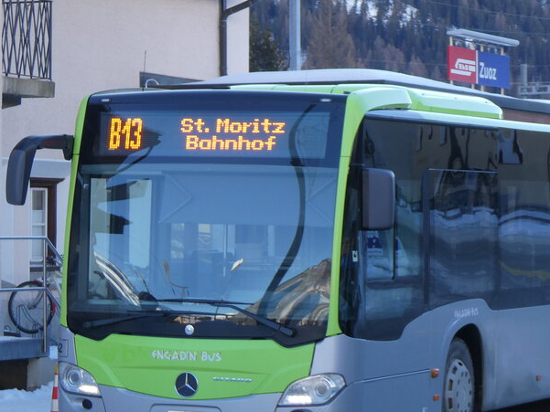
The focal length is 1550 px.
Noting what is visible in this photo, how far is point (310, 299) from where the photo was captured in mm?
11127

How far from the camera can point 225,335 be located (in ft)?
36.6

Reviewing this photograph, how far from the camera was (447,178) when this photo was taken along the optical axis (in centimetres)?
1274

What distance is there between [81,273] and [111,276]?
272 millimetres

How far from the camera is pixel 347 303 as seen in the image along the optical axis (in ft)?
36.7

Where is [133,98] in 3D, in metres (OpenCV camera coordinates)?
(-1.09, -0.83, 11.93)

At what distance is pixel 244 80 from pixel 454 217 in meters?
2.61

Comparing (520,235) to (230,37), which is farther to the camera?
(230,37)

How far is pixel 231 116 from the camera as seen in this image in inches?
454

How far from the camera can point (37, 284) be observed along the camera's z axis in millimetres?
19191

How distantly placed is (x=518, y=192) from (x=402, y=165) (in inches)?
89.5

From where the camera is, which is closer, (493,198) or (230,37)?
(493,198)

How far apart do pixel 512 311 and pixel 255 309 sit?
347 centimetres

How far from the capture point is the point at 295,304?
1114 centimetres

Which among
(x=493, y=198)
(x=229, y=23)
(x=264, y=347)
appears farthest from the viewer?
(x=229, y=23)

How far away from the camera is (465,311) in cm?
1290

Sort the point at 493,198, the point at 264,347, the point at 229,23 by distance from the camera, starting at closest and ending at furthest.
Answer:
the point at 264,347 < the point at 493,198 < the point at 229,23

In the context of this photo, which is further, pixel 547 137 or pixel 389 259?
pixel 547 137

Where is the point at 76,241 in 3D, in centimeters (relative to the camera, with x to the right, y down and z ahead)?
(-152, 27, 1188)

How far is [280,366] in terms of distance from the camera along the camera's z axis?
36.4 ft

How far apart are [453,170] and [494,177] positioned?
84 centimetres

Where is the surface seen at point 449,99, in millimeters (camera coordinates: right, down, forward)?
(1500, -919, 13277)

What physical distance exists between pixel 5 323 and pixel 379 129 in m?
8.98
